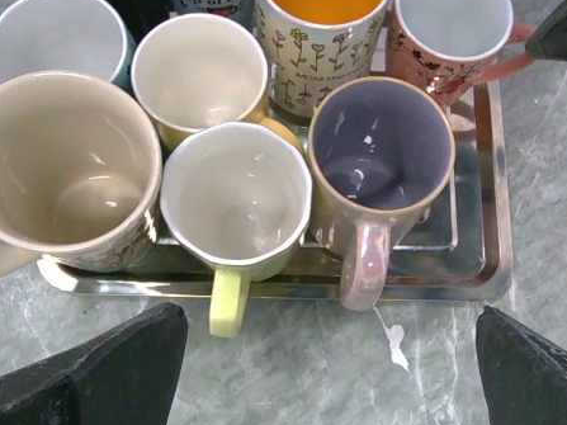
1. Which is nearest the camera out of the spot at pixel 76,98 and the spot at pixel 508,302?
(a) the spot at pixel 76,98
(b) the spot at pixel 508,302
a
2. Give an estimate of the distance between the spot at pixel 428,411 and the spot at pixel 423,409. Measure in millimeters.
4 mm
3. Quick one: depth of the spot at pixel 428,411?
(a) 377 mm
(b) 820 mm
a
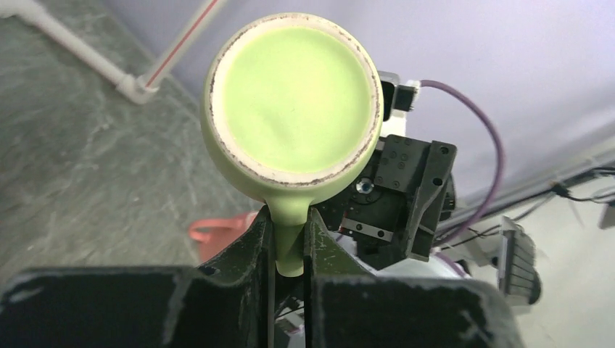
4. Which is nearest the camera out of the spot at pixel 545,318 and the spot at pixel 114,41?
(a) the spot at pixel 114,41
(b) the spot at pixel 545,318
a
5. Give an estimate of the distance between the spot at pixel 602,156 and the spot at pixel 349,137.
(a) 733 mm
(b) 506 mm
a
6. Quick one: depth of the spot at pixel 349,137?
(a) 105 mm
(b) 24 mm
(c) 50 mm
a
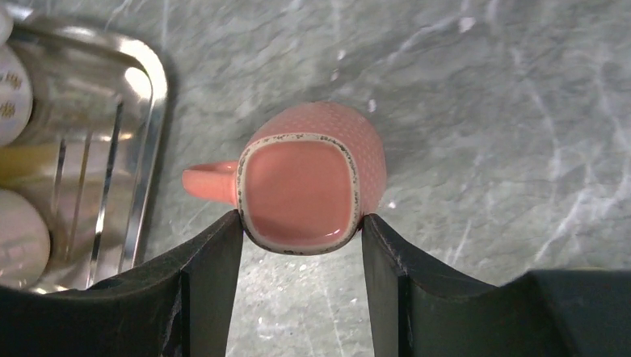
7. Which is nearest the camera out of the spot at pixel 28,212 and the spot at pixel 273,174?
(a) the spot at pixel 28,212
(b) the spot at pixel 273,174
b
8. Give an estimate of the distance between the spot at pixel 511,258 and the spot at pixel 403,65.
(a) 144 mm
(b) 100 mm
a
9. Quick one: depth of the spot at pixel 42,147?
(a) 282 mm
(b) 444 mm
a
